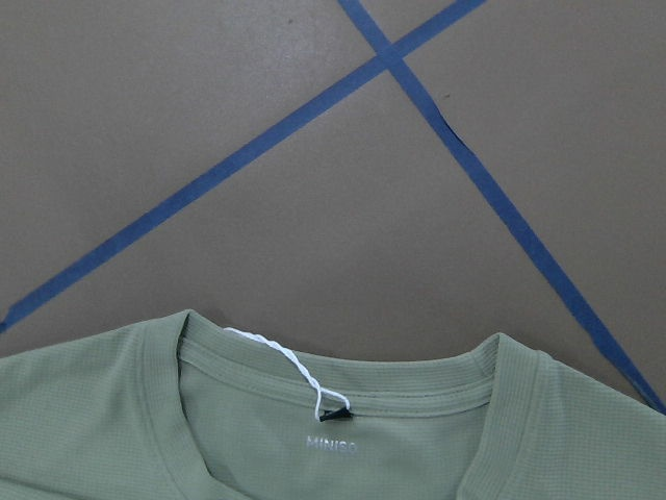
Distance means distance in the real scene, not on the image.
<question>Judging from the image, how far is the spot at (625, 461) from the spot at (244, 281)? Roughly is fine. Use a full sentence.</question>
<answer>The direct distance between the spot at (625, 461) and the spot at (244, 281) works out to 21 centimeters.</answer>
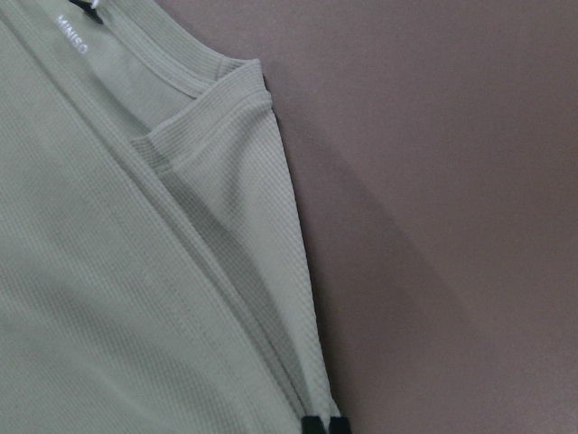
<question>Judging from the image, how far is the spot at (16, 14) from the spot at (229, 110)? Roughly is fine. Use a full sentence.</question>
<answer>The direct distance between the spot at (16, 14) and the spot at (229, 110) works out to 13 centimeters.</answer>
